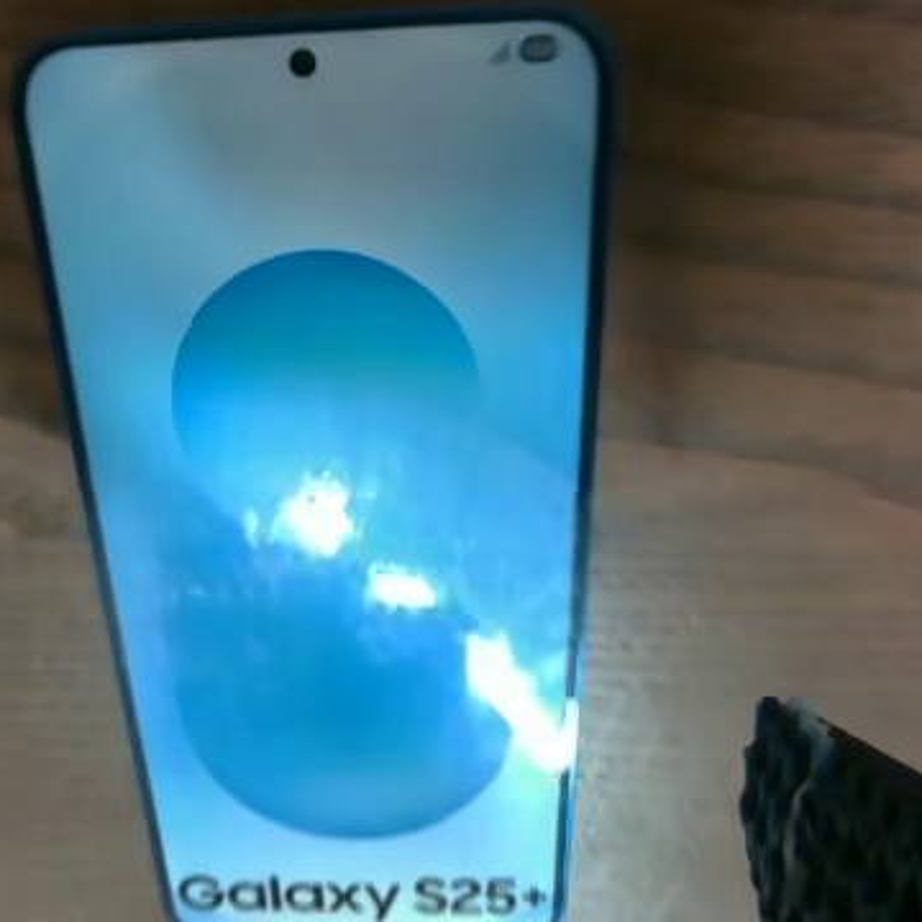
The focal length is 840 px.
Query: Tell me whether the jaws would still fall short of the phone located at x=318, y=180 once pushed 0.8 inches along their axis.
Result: yes
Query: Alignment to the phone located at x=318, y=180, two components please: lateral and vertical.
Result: 0 inches to the left, 2 inches up
